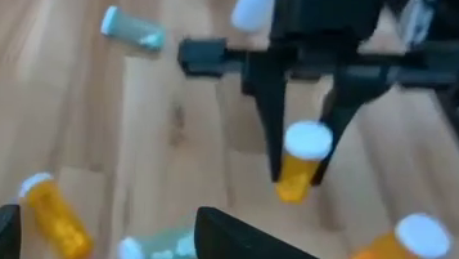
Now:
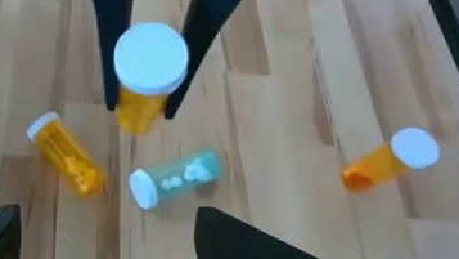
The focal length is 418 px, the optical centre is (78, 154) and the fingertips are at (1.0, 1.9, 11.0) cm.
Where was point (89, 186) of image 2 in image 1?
[76, 250]
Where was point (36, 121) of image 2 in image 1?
[28, 181]
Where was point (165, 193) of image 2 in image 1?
out of view
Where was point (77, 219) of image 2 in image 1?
out of view
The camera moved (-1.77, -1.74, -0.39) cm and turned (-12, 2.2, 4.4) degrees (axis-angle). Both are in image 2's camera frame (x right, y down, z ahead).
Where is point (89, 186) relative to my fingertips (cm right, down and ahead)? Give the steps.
Same point in image 1: (76, 250)
Lens distortion: small
Corrected for the turn = (76, 250) rotated by (12, -2.2, -4.4) degrees = (64, 161)
Parallax in x = 64 - 89 = -25 px
Pixels from centre = 64 - 78 = -14 px
Depth = (focal length · move right - pixels from centre · move ahead) / parallax = (418 · (-1.77) - (-14) · (-0.39)) / (-25) = (-739.86 - 5.46) / (-25) = -745.32 / (-25) = 29.8 cm
Right of the camera = (x - centre x) · depth / focal length = (89 - 78) · 29.8 / 418 = 0.8 cm
Down from the camera = (y - centre y) · depth / focal length = (186 - 154) · 29.8 / 418 = 2.3 cm
From the fingertips = (right, down, depth) - fingertips = (0.8, 2.3, 29.8) - (1.0, 1.9, 11.0) = (-0.2, 0.4, 18.8) cm
Between the fingers? no
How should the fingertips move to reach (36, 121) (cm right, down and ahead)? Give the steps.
Same point in image 1: (28, 181)
Lens distortion: small
Corrected for the turn = (28, 181) rotated by (12, -2.2, -4.4) degrees = (10, 97)
Parallax in x = 10 - 36 = -26 px
Pixels from centre = 10 - 78 = -68 px
Depth = (focal length · move right - pixels from centre · move ahead) / parallax = (418 · (-1.77) - (-68) · (-0.39)) / (-26) = (-739.86 - 26.52) / (-26) = -766.38 / (-26) = 29.5 cm
Right of the camera = (x - centre x) · depth / focal length = (36 - 78) · 29.5 / 418 = -3.0 cm
Down from the camera = (y - centre y) · depth / focal length = (121 - 154) · 29.5 / 418 = -2.3 cm
From the fingertips = (right, down, depth) - fingertips = (-3.0, -2.3, 29.5) - (1.0, 1.9, 11.0) = (-4.0, -4.2, 18.5) cm
Between the fingers? no
